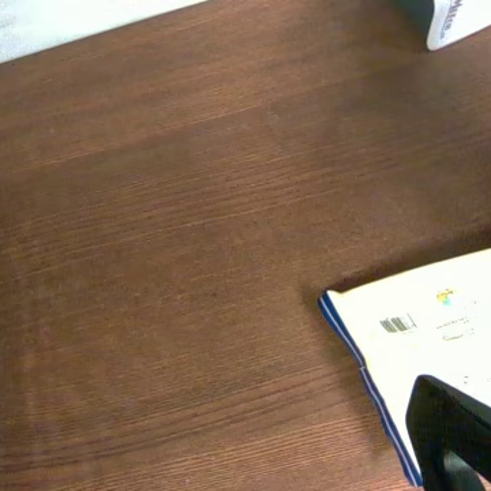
To center on the barcode, the arm must translate right.
The gripper's remaining advance to be level with the barcode is 19.0 cm.
